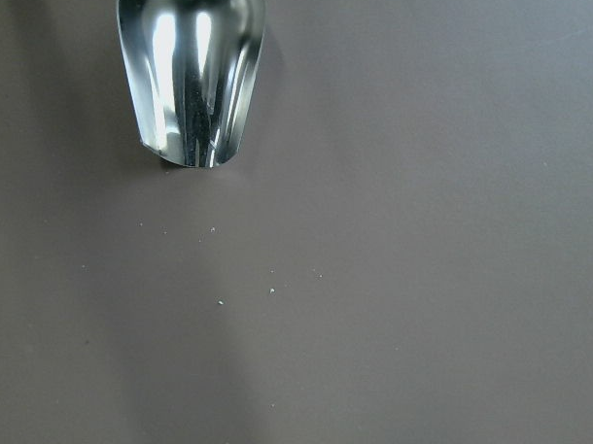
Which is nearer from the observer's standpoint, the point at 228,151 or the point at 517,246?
the point at 228,151

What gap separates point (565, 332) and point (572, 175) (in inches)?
4.70

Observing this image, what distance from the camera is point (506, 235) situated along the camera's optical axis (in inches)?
13.37

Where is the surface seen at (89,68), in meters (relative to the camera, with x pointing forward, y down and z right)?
(0.334, -0.115, -0.155)

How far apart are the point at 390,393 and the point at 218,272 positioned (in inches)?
6.34

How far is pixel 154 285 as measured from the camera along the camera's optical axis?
1.122 feet

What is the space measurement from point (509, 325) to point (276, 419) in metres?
0.192

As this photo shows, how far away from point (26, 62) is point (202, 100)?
14.3 cm

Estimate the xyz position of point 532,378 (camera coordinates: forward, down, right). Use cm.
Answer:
(34.5, 11.9, 18.0)

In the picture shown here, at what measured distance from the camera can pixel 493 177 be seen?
337mm

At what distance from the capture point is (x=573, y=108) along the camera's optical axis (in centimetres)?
33.5

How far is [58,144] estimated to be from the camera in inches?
13.26

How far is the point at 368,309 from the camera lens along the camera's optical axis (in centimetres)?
34.3

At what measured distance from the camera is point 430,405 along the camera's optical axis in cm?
34.6

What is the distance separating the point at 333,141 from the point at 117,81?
169 mm

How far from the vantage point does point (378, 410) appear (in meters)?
0.347

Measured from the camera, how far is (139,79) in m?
0.302

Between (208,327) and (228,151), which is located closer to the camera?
(228,151)

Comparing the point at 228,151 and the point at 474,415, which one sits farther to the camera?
the point at 474,415

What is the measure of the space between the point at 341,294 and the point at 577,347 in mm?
184

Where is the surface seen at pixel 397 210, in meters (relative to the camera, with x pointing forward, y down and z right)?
(0.339, -0.009, 0.076)
